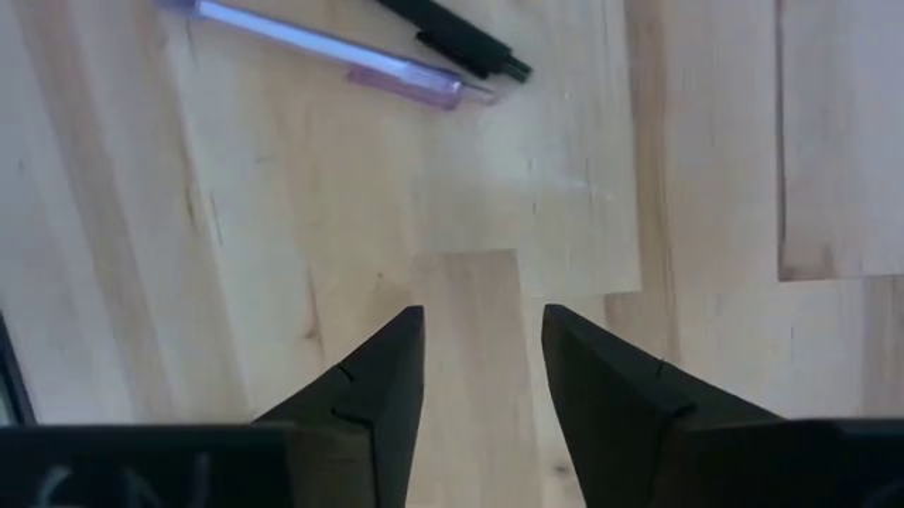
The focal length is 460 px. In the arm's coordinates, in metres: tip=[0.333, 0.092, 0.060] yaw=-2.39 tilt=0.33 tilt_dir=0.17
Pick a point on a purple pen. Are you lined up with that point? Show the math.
Purple pen: pixel (428, 83)
Going straight down, the gripper lands at: (530, 268)
Offset right in the image ≈ -0.038 m
Offset up in the image ≈ 0.069 m
Image right, in the arm's axes = (cos(yaw), sin(yaw)) = (cos(-2.39), sin(-2.39)) = (-0.731, -0.683)
Image up, in the arm's axes = (-sin(yaw), cos(yaw)) = (0.683, -0.731)
Move = offset right × image right + offset up × image up = -0.038 × (-0.731, -0.683) + 0.069 × (0.683, -0.731) = (0.075, -0.024) m
Target = tip + move = (0.333, 0.092) + (0.075, -0.024) = (0.408, 0.068) m
Distance to move = √(0.075² + (-0.024)²) = 0.079 m
Lined up (within 0.02 m)? 0.079 ≥ 0.02, so no
